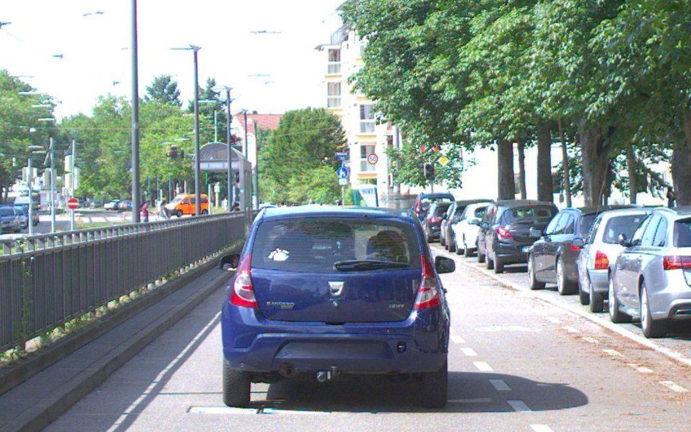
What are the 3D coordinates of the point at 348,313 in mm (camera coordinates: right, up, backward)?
(25, -687, -15870)

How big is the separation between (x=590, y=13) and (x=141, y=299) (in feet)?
55.9

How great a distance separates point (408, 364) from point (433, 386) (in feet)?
2.34

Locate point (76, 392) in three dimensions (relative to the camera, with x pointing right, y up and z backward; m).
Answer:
(-1.95, -1.27, -16.37)

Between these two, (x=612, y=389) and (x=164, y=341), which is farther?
(x=164, y=341)

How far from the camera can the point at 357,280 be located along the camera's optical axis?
51.9ft

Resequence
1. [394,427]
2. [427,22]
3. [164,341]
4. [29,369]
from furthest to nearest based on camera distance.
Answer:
1. [427,22]
2. [164,341]
3. [29,369]
4. [394,427]

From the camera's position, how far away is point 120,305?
81.9 ft

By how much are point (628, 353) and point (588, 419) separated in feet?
22.6

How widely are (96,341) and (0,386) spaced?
5.75 m

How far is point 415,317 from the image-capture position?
52.3ft

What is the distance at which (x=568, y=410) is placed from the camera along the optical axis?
16.9m

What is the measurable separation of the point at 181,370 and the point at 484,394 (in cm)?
320

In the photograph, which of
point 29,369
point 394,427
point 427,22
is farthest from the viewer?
point 427,22

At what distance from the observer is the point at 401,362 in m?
15.9

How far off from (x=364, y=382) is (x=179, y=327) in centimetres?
908

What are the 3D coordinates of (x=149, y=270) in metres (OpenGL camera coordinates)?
(-2.47, -0.68, -28.35)

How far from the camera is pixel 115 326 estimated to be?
74.8 ft

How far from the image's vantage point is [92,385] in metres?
17.2

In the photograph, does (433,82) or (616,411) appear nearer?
(616,411)

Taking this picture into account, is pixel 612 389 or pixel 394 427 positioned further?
pixel 612 389

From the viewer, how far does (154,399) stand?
1724 centimetres

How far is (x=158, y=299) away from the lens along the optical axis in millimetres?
28180
